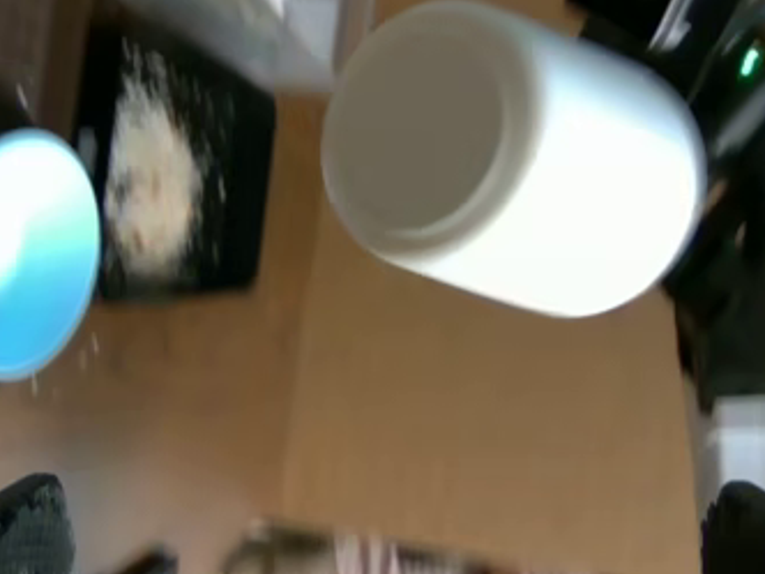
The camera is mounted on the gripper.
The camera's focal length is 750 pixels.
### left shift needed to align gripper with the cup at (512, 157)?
nope

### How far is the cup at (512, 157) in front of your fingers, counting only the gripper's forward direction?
about 64 millimetres

